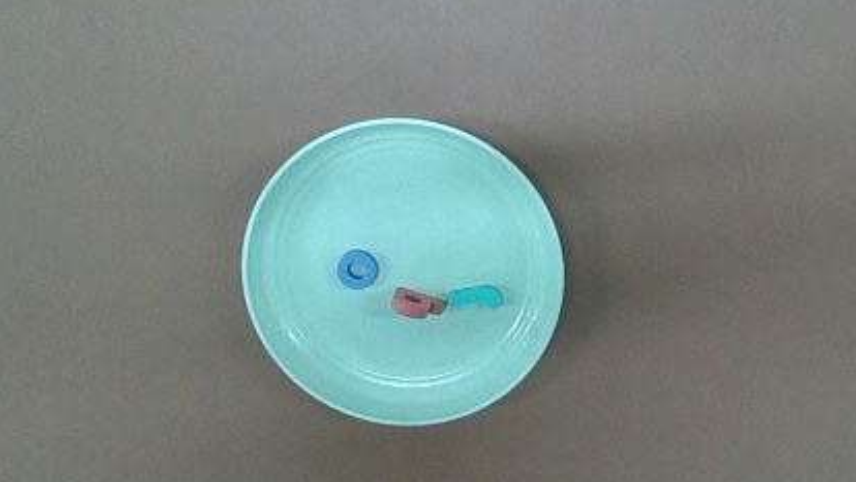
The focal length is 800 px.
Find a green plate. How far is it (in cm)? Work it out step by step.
Position in the image: (414, 191)
Endpoints: (242, 272), (563, 272)
Size in pixels = 563 - 242 = 321 px
Physical size ~ 19.9 cm
Distance = focal length * physical size / size in pixels = 800 * 19.9 / 321 = 49.6 cm
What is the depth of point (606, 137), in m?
0.498
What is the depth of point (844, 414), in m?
0.549
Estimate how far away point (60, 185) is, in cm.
50.3
